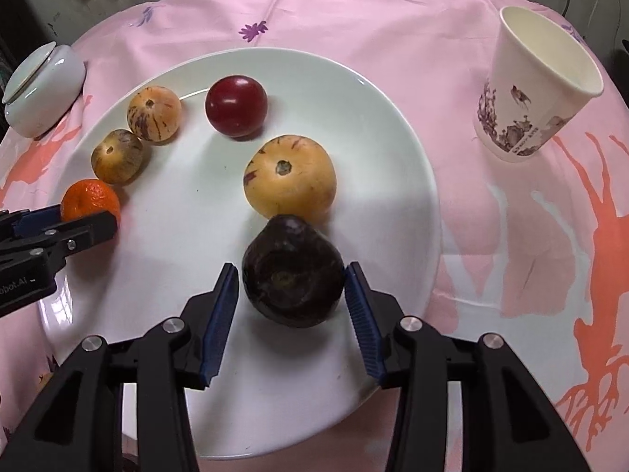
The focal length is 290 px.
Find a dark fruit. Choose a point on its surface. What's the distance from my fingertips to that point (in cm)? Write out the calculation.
Where the fingertips would meet: at (295, 277), depth ≈ 12.9 cm
Dark fruit: at (292, 268), depth ≈ 11.1 cm
Forward = object depth - fingertip depth = 11.1 - 12.9 = -1.8 cm
Right of the fingertips ≈ -0.1 cm
Down from the fingertips ≈ -0.9 cm
Total distance = √(forward² + right² + down²) = √((-1.8)² + (-0.1)² + (-0.9)²) = 2.0 cm
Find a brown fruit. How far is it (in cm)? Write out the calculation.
Pixel: (290, 176)
Opposite edges: (244, 172), (335, 182)
Apparent size = √((335 - 244)² + (182 - 172)²) = 92 px
True size ≈ 4.5 cm
Distance from the camera = focal length · true size / apparent size = 290 · 4.5 / 92 = 14.2 cm
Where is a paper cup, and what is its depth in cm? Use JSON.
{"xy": [510, 104], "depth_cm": 11.9}
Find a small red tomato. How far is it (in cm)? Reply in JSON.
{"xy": [235, 100], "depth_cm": 16.5}
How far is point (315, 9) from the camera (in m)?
0.251
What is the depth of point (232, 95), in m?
0.165
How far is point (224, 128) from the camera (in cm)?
17.5
